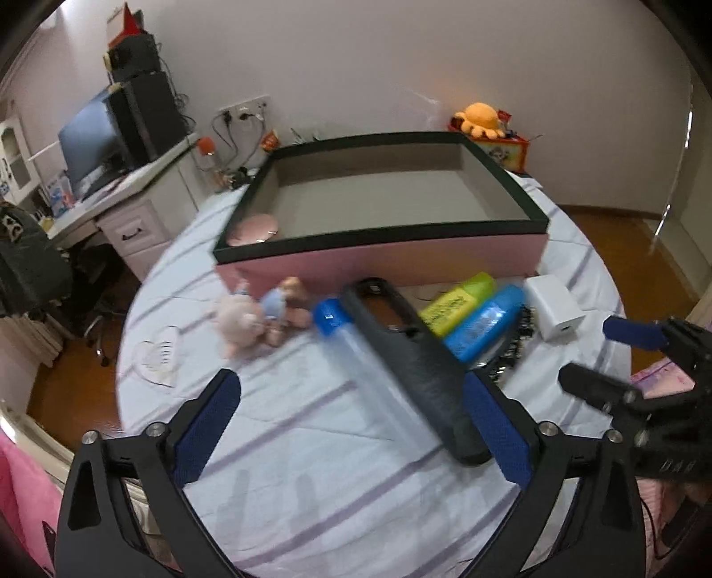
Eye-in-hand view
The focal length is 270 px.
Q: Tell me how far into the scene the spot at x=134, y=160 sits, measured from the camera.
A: Somewhere near 71 cm.
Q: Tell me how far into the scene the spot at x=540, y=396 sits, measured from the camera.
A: Somewhere near 14 cm.
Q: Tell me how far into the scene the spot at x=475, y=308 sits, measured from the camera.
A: Somewhere near 19 cm.
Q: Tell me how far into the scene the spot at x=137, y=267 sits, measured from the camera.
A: Somewhere near 86 cm.
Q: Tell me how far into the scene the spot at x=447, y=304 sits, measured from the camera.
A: Somewhere near 19 cm.
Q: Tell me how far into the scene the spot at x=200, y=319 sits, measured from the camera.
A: Somewhere near 22 cm.
